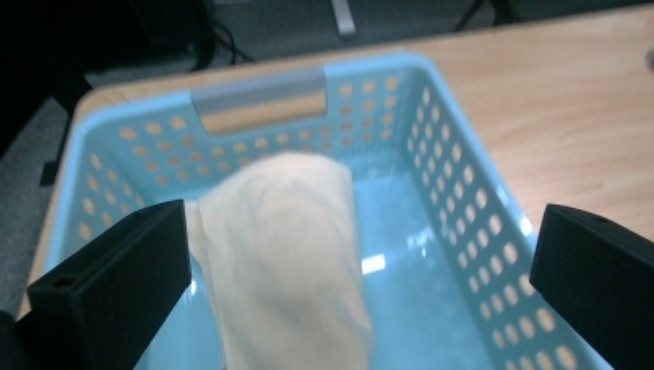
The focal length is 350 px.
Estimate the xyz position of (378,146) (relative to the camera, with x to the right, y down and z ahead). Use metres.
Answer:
(0.040, -0.029, 0.272)

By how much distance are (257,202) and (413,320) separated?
0.12 meters

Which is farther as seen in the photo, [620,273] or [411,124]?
[411,124]

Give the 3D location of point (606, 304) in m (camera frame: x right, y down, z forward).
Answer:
(0.056, 0.024, 0.071)

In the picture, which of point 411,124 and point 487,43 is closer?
point 411,124

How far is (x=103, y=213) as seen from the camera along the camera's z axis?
0.644 ft

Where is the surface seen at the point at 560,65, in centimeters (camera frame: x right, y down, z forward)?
(21.9, -11.2, 32.8)

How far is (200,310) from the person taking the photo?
8.68 inches

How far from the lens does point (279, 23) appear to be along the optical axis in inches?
64.24

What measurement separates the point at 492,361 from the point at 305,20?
1689mm

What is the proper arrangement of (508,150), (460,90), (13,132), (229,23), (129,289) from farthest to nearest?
(229,23) → (13,132) → (460,90) → (508,150) → (129,289)

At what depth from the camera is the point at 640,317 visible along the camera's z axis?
64 mm

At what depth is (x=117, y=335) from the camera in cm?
6.2

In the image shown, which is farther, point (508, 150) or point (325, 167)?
point (508, 150)

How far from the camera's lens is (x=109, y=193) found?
8.13 inches

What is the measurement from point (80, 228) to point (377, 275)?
169 millimetres

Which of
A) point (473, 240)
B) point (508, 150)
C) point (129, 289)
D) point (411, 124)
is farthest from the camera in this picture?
point (508, 150)

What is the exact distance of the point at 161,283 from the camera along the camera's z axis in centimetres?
7.8

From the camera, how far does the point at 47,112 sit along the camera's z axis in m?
1.26

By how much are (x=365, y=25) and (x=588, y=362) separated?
167.6 cm

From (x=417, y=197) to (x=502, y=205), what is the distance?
3.69 inches

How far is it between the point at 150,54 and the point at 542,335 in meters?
1.48

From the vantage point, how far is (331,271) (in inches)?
6.94
